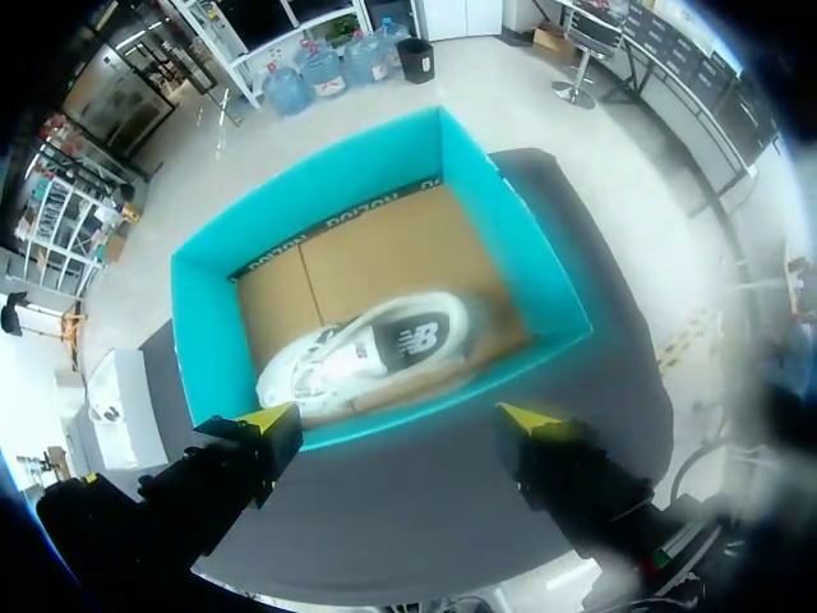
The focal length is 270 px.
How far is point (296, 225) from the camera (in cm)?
35.7
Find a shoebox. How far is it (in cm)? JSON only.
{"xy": [410, 211], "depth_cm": 38.2}
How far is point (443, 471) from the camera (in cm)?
31.5
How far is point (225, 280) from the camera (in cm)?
38.5
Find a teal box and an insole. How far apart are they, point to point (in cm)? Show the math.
Teal box: at (424, 146), depth ~ 29.7 cm
Insole: at (406, 341), depth ~ 29.5 cm
Offset across the image ~ 24.3 cm
Depth offset = 29.7 - 29.5 = 0.2 cm
Distance = sqrt(offset across the image**2 + depth offset**2) = sqrt(24.3**2 + 0.2**2) = 24.3 cm
